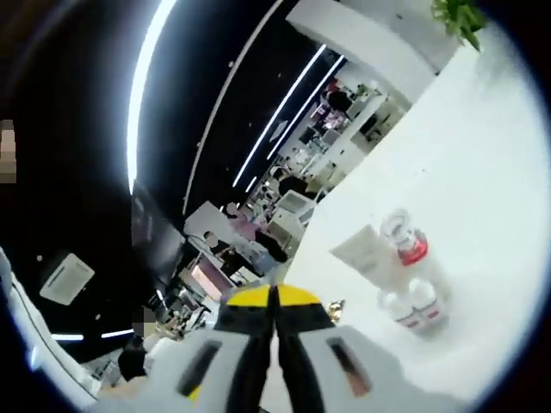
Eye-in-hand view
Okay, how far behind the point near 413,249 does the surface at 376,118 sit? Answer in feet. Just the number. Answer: 7
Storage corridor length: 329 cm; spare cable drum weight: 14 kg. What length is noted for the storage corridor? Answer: 329 cm
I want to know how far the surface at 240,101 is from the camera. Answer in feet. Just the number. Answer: 10
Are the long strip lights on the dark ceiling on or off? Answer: The strip lights are on, glowing bright white.
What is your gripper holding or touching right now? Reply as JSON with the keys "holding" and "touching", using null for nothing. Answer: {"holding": null, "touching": null}
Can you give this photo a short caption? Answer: A tilted wrist-camera view of a gripper over a white table with a few small items, in a busy open-plan office.
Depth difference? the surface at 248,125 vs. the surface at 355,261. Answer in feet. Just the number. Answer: 12
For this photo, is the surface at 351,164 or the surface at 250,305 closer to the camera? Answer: surface at 250,305
